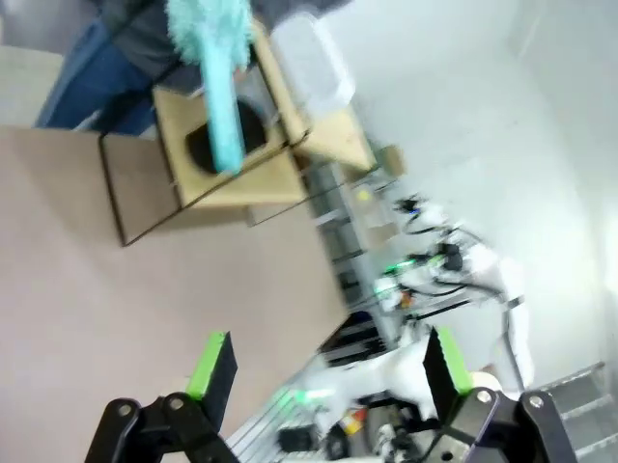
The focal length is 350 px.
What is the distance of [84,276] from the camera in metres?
0.436

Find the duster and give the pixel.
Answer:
[215,59]

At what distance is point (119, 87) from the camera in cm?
70.5

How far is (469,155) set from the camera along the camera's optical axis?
315.0 centimetres

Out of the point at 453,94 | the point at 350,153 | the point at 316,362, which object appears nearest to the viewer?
the point at 350,153

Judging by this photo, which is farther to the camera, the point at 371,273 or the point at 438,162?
the point at 438,162

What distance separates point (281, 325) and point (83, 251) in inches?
20.50

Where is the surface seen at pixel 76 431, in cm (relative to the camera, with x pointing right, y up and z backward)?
(-30.4, -25.4, -33.2)

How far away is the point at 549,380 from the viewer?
2.940 meters

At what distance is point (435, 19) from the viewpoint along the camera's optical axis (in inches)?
96.06

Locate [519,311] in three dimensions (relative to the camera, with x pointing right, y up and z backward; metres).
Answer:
(0.614, -0.218, -0.887)

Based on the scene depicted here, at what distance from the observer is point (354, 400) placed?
1046mm

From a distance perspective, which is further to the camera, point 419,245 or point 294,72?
point 419,245

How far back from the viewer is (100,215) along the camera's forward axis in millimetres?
497

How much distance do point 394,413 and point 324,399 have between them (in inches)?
76.68

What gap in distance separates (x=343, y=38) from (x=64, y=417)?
301.4cm

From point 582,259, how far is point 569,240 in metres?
0.254

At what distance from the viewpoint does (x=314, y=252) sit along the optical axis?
3.774ft

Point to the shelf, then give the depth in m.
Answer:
(232, 183), 0.576 m
